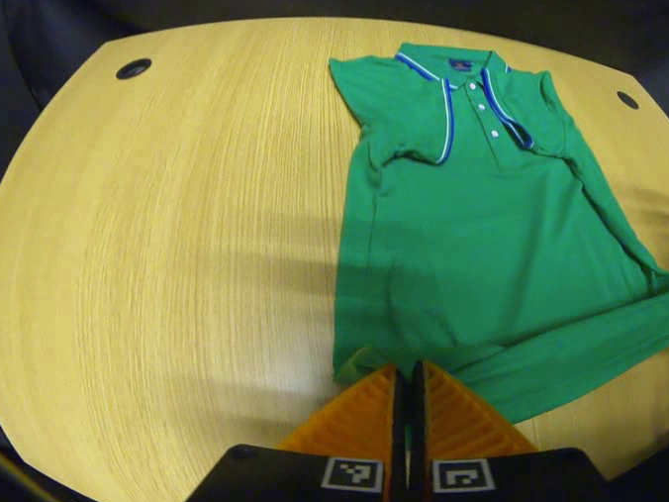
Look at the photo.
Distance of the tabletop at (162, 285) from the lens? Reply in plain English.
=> Roughly 9.4 inches from the viewpoint.
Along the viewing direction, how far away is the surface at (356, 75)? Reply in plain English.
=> The camera is 12.1 inches from the surface at (356, 75).
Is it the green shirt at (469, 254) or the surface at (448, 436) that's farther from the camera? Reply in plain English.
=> The green shirt at (469, 254) is more distant.
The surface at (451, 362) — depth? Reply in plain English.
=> Depth: 7.7 inches.
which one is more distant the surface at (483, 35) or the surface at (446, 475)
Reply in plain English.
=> the surface at (483, 35)
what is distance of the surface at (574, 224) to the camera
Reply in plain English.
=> Roughly 9.1 inches from the viewpoint.
